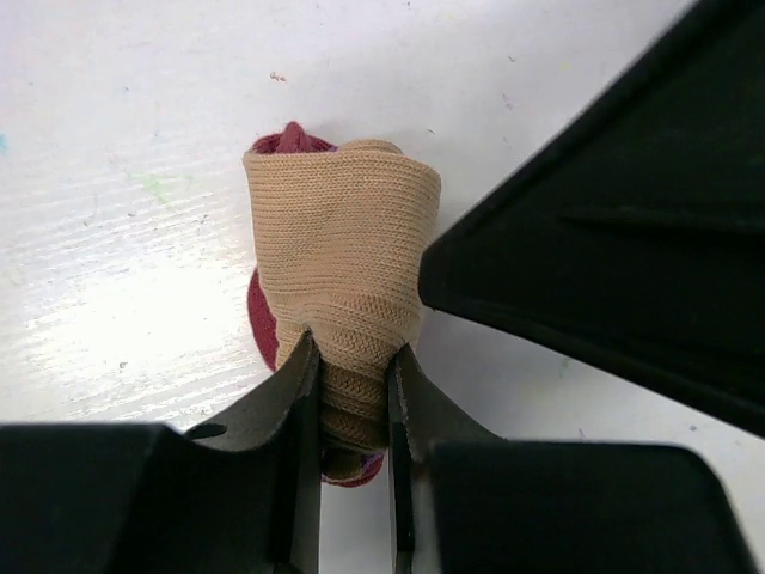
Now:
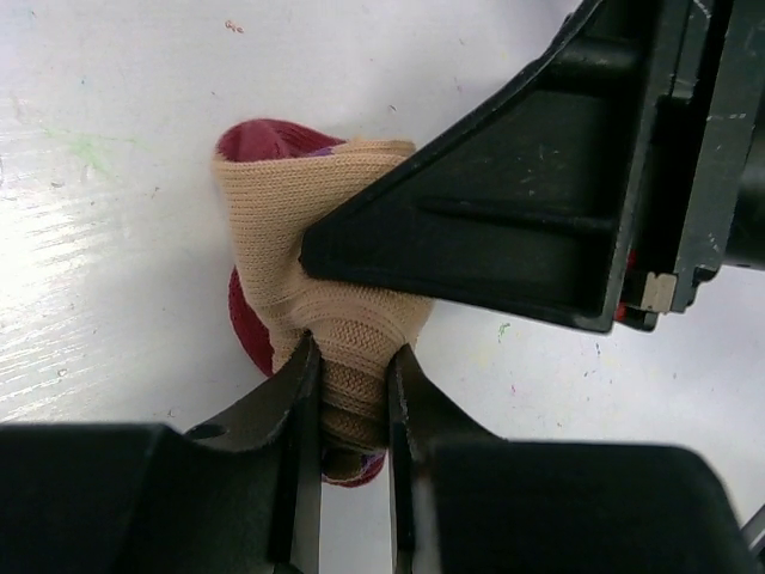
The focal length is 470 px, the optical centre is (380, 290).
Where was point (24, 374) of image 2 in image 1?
[95, 364]
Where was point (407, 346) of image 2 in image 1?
on the gripper
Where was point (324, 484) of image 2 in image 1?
on the gripper
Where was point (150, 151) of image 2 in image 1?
[201, 185]
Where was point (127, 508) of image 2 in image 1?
on the gripper
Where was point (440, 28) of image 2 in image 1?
[486, 49]
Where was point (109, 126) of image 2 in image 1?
[172, 167]
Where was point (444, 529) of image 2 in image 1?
on the gripper
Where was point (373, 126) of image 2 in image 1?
[409, 150]
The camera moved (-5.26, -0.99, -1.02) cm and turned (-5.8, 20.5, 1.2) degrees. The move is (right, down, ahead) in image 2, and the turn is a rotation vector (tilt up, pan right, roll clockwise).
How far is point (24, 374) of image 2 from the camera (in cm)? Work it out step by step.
Same point in image 1: (95, 364)
Lens distortion: small
With the camera's turn undone = (95, 364) rotated by (5.8, -20.5, -1.2) degrees = (-206, 344)
Disparity in x = -206 - 24 = -230 px
Pixels from centre = -206 - 380 = -586 px
Depth = (focal length × move right - pixels from centre × move ahead) / disparity = (470 × (-5.26) - (-586) × (-1.02)) / (-230) = (-2472.2 - 597.72) / (-230) = -3069.92 / (-230) = 13.3 cm
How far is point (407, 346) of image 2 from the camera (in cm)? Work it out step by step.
Same point in image 1: it moves with the camera, so can't triangulate
Depth by eye ≈ 12.9 cm
